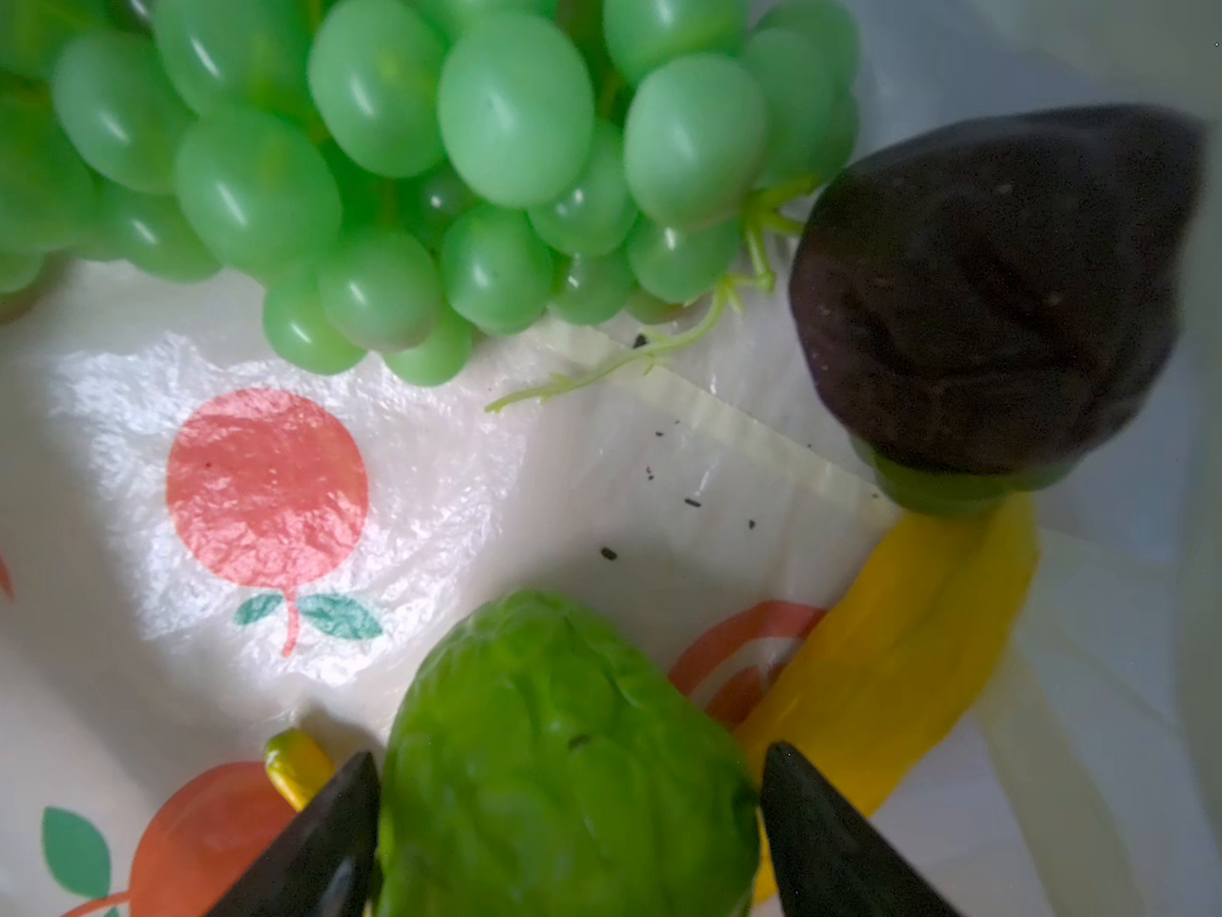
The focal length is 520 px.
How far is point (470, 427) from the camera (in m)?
0.12
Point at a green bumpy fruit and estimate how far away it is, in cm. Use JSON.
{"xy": [570, 794], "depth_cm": 7.1}
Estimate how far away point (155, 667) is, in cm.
12.3
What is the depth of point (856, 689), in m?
0.12
